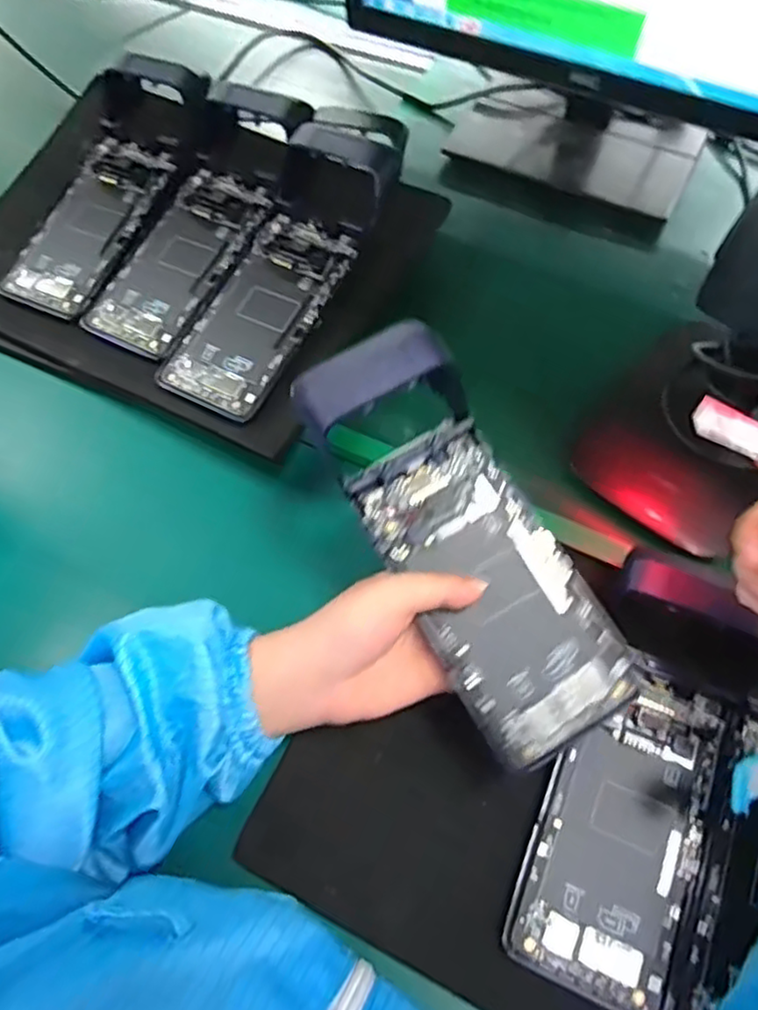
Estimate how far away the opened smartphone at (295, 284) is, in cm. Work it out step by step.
Opposite edges: (371, 113), (202, 407)
Actual span across the line of sight ≈ 23.5 cm
Apparent span = √((371 - 202)² + (407 - 113)²) = 339 px
Focal length ≈ 680 px
Depth = focal length × actual span / apparent span = 680 × 23.5 / 339 = 47.1 cm
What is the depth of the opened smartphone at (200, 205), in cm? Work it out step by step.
Opposite edges: (272, 93), (127, 349)
Actual span across the line of sight ≈ 21.5 cm
Apparent span = √((272 - 127)² + (349 - 93)²) = 294 px
Depth = focal length × actual span / apparent span = 680 × 21.5 / 294 = 49.7 cm
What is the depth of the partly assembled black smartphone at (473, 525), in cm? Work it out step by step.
Opposite edges: (345, 348), (581, 733)
Actual span across the line of sight ≈ 22.8 cm
Apparent span = √((581 - 345)² + (733 - 348)²) = 452 px
Depth = focal length × actual span / apparent span = 680 × 22.8 / 452 = 34.3 cm
